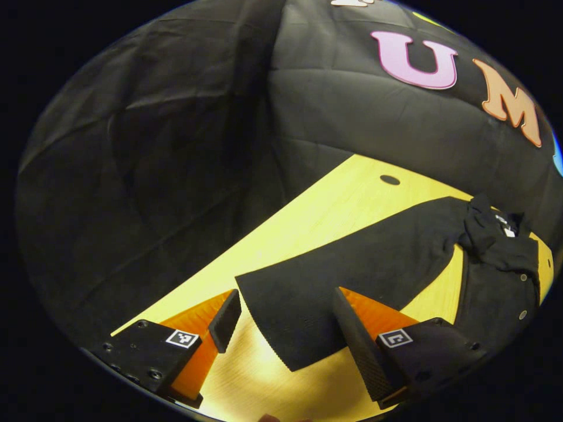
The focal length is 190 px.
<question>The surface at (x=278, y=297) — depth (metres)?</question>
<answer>The surface at (x=278, y=297) sits about 0.15 m away.</answer>
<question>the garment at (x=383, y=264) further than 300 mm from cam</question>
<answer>No</answer>
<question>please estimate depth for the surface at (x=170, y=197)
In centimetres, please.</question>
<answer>Approximately 41 cm.</answer>
